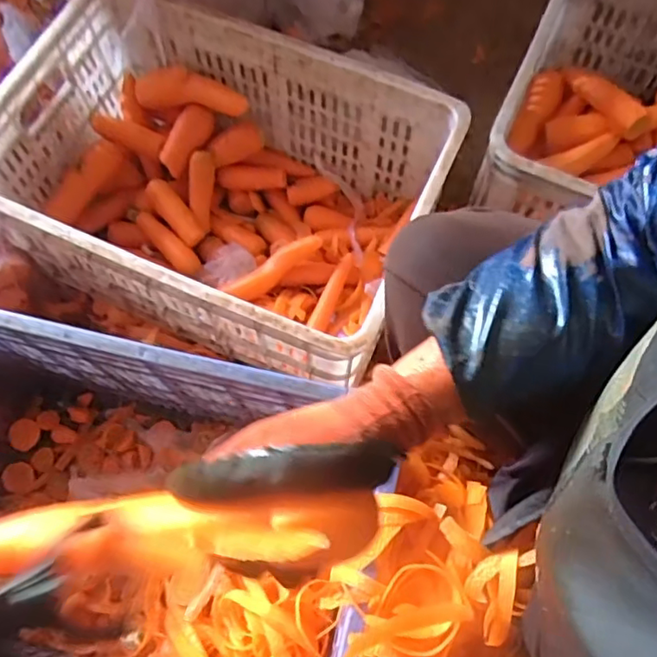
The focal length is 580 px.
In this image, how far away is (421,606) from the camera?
0.474 metres

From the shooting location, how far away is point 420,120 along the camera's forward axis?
2.497ft

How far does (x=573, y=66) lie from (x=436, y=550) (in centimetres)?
83.6

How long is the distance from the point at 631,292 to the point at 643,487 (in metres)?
0.120

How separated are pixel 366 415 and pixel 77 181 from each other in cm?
71.7

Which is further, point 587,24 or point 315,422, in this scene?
point 587,24

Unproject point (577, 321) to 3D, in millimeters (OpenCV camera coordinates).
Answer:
(138, -4, 318)

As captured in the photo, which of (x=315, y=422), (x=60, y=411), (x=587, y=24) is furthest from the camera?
(x=587, y=24)

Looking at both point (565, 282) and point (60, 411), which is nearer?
point (565, 282)

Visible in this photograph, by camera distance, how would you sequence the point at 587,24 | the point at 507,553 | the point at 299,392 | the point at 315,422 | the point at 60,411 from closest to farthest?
the point at 315,422, the point at 507,553, the point at 299,392, the point at 60,411, the point at 587,24

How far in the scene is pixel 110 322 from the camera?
826 millimetres

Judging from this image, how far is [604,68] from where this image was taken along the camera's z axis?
0.960m

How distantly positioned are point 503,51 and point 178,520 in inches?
47.69

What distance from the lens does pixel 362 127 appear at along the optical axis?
0.823 meters

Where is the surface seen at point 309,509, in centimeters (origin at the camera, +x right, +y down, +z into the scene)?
(-1.0, 9.5, 29.8)

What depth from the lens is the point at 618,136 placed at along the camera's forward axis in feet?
2.884

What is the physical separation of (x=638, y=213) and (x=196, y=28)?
68.2 cm

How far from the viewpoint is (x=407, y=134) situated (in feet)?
2.611

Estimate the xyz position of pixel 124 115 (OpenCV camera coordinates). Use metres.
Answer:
(-0.315, -0.326, 0.918)

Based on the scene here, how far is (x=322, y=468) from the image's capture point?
0.961 feet

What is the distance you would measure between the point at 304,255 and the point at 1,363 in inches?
16.51

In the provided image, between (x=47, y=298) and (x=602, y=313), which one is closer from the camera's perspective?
(x=602, y=313)

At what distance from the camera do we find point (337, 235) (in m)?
0.908
